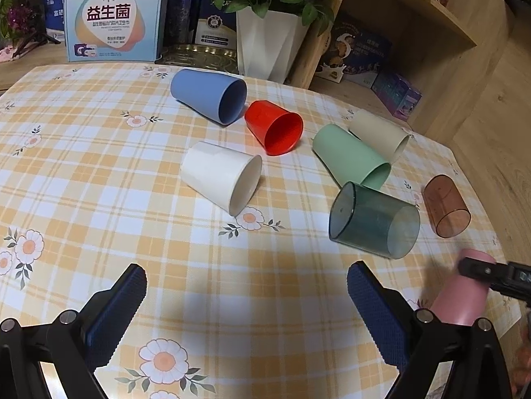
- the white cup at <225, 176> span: 3.3 inches
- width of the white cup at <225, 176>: 2.1 inches
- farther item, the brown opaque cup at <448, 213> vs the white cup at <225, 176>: the brown opaque cup
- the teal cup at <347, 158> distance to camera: 11.7 inches
